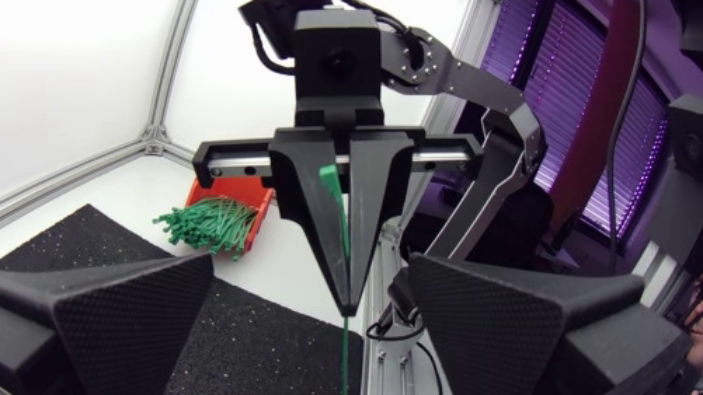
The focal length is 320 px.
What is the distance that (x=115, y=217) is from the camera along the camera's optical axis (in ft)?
1.655

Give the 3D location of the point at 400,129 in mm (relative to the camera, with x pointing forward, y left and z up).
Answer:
(167, -27, 36)

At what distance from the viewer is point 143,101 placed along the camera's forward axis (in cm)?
70.8

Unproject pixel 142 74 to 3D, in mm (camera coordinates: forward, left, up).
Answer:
(653, 538, 318)

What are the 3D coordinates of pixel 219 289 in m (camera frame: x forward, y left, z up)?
(0.482, 0.215, -0.157)

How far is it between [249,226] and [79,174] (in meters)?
0.414

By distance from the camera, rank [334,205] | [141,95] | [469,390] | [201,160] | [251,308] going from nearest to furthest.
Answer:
[469,390] → [334,205] → [201,160] → [251,308] → [141,95]

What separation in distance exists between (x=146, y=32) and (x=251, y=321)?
71.0cm

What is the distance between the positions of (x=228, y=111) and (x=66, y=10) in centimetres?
50.9

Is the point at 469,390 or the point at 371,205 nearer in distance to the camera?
the point at 469,390

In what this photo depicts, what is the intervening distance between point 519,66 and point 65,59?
2716mm

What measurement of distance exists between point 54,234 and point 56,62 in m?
0.328

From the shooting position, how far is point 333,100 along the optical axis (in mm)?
169

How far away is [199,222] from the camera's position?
1.591 ft

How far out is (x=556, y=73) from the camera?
218.2 centimetres

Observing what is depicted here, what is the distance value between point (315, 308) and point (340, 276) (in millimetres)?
484

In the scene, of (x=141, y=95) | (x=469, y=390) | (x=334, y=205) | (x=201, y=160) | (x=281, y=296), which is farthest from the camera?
(x=141, y=95)

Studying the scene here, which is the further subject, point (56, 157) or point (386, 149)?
point (56, 157)

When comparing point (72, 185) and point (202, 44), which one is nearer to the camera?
point (72, 185)

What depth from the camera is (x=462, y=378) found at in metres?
0.072

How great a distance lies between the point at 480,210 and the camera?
403 mm

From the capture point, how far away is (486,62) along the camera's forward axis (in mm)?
2211

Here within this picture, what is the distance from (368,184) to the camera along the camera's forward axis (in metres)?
0.134
